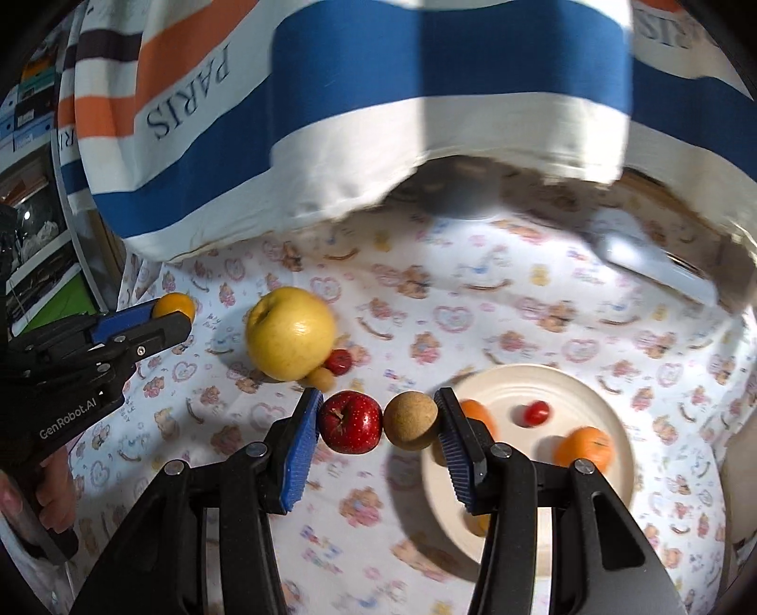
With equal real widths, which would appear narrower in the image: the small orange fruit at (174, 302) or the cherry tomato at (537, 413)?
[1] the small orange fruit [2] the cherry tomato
[2]
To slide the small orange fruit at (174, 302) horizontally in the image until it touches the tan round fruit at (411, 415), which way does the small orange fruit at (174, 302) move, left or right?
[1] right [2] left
[1]
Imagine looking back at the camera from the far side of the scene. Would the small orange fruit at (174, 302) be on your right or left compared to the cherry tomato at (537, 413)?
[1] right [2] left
[1]
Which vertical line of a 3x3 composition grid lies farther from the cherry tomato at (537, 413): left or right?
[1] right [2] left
[2]
